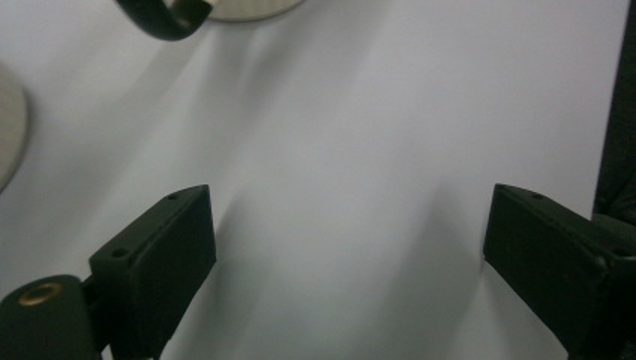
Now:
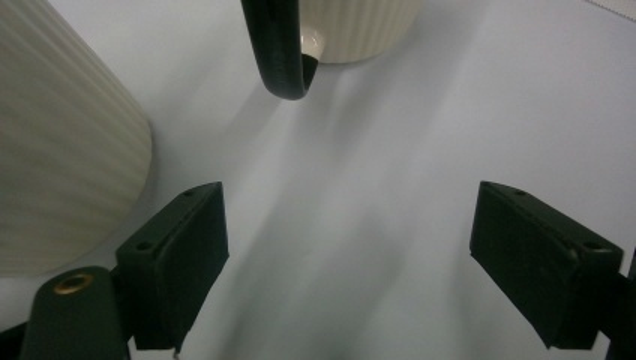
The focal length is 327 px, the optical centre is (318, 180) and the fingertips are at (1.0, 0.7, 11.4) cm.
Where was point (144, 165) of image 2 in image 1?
[13, 140]
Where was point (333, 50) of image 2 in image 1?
[237, 3]
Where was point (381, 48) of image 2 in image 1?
[294, 0]
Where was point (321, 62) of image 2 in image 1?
[224, 16]
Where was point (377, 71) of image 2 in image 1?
[296, 24]
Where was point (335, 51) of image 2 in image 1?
[239, 4]
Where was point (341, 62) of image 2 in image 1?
[249, 16]
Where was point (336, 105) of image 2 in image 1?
[249, 64]
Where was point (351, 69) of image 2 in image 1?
[266, 26]
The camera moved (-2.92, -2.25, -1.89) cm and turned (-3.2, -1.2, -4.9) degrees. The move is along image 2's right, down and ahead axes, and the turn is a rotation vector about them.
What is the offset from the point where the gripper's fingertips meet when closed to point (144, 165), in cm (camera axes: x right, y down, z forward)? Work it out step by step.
In image 1: (13, 140)
Lens distortion: small
Without the rotation = (13, 140) rotated by (3.2, 1.2, 4.9) degrees = (28, 97)
Disparity in x = 28 - 144 = -116 px
Pixels from centre = 28 - 318 = -290 px
Depth = (focal length · move right - pixels from centre · move ahead) / disparity = (327 · (-2.92) - (-290) · (-1.89)) / (-116) = (-954.84 - 548.1) / (-116) = -1502.94 / (-116) = 13.0 cm
Right of the camera = (x - centre x) · depth / focal length = (144 - 318) · 13.0 / 327 = -6.9 cm
Down from the camera = (y - centre y) · depth / focal length = (165 - 180) · 13.0 / 327 = -0.6 cm
From the fingertips = (right, down, depth) - fingertips = (-6.9, -0.6, 13.0) - (1.0, 0.7, 11.4) = (-7.9, -1.3, 1.6) cm
Between the fingers? no
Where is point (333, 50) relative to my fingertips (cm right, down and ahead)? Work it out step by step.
In image 1: (237, 3)
Lens distortion: small
Without the rotation = (237, 3) rotated by (3.2, 1.2, 4.9) degrees = (258, -27)
Disparity in y = -27 - 50 = -77 px
Pixels from centre = -27 - 180 = -207 px
Depth = (focal length · move down - pixels from centre · move ahead) / disparity = (327 · (-2.25) - (-207) · (-1.89)) / (-77) = (-735.75 - 391.23) / (-77) = -1126.98 / (-77) = 14.6 cm
Right of the camera = (x - centre x) · depth / focal length = (333 - 318) · 14.6 / 327 = 0.7 cm
Down from the camera = (y - centre y) · depth / focal length = (50 - 180) · 14.6 / 327 = -5.8 cm
From the fingertips = (right, down, depth) - fingertips = (0.7, -5.8, 14.6) - (1.0, 0.7, 11.4) = (-0.3, -6.5, 3.2) cm
Between the fingers? no
